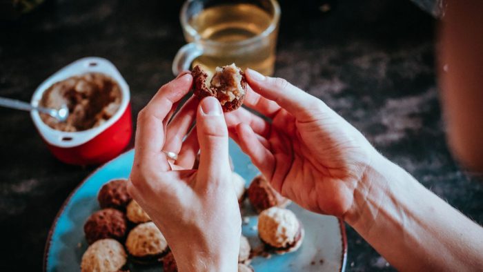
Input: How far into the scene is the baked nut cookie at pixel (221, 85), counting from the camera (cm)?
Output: 50.9 centimetres.
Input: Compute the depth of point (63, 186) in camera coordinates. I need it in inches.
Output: 24.4 inches.
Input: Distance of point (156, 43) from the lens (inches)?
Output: 28.6 inches.
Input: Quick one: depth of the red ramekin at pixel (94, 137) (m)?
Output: 0.582 metres.
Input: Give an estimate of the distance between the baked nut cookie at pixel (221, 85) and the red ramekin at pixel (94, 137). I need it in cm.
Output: 14.0 centimetres.
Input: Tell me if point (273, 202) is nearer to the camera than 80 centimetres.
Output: Yes.
